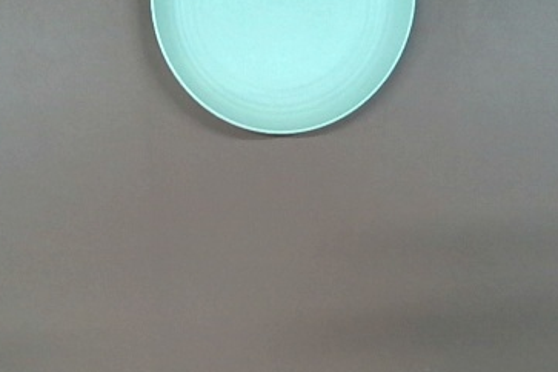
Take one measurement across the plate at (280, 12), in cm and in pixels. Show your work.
Real span ≈ 22.7 cm
Edges: (152, 12), (412, 12)
Span in pixels = 412 - 152 = 260 px
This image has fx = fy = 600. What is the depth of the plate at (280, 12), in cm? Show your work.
Distance = focal length × real span / span in pixels = 600 × 22.7 / 260 = 52.4 cm
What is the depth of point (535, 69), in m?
0.543
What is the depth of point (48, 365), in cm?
61.3
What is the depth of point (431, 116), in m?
0.553
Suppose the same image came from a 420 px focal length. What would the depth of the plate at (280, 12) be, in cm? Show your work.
Distance = focal length × real span / span in pixels = 420 × 22.7 / 260 = 36.7 cm
